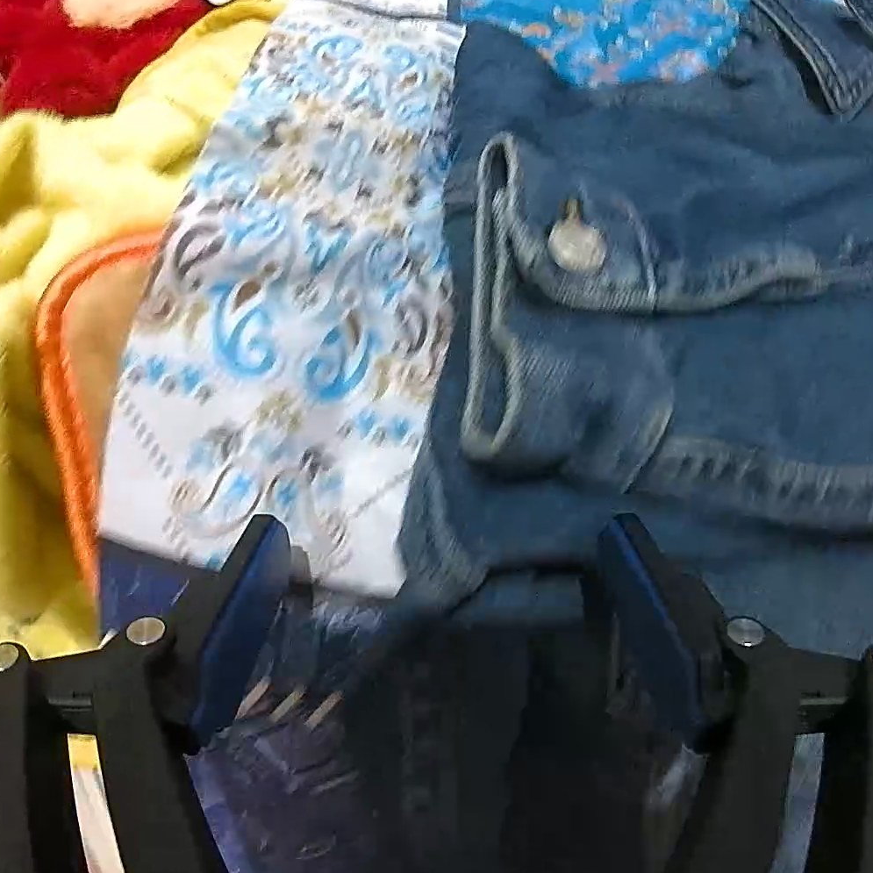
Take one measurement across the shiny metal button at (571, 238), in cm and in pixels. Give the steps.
Physical span ≈ 1.7 cm
Opposite edges: (558, 220), (595, 271)
Apparent span = √((595 - 558)² + (271 - 220)²) = 63 px
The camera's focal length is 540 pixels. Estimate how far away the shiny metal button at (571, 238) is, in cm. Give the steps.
Depth = focal length × physical span / apparent span = 540 × 1.7 / 63 = 14.6 cm
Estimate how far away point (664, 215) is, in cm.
17.4
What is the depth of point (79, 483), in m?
0.121
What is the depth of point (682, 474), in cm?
12.5
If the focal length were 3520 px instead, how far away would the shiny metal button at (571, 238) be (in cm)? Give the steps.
Depth = focal length × physical span / apparent span = 3520 × 1.7 / 63 = 95.0 cm
